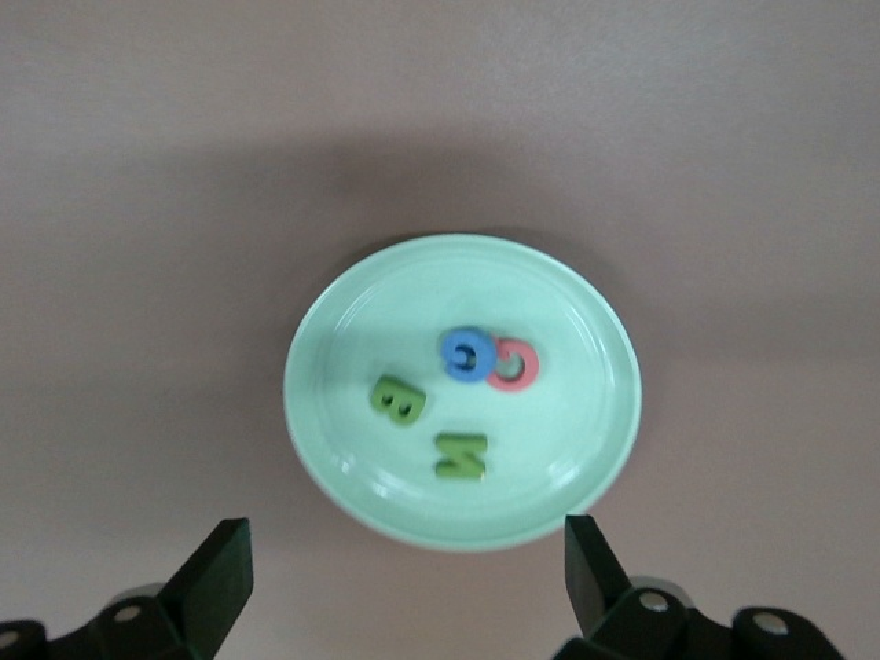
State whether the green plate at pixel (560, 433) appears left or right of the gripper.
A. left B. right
B.
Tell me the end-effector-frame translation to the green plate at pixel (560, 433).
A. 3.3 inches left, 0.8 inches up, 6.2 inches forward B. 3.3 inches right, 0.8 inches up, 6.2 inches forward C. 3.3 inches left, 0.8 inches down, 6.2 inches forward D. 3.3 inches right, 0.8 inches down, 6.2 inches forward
D.
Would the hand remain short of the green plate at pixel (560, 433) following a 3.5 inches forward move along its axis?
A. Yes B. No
A.
